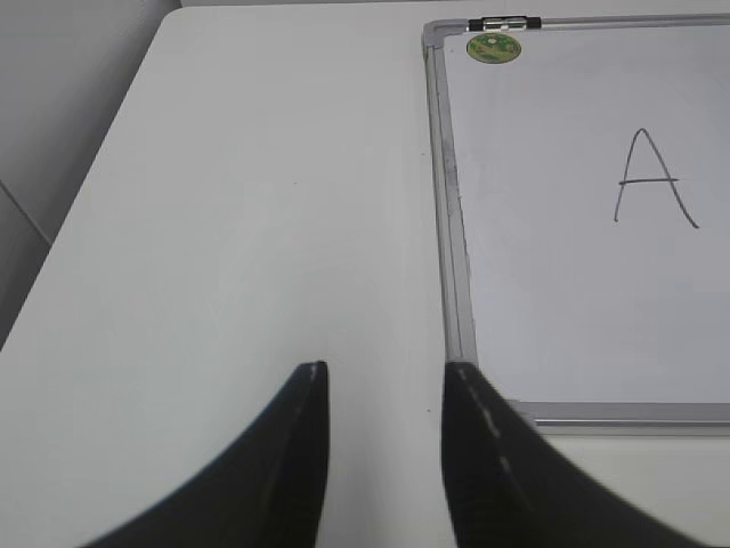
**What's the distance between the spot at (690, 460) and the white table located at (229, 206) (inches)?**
14.7 in

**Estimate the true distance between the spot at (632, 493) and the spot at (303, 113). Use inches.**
16.3 in

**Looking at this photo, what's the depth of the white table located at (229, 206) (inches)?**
18.8 in

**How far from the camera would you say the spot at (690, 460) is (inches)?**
12.9 in

